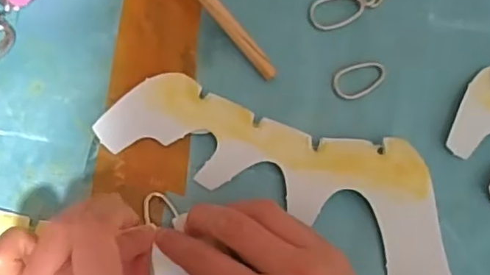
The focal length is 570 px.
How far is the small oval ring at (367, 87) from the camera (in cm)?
35.1
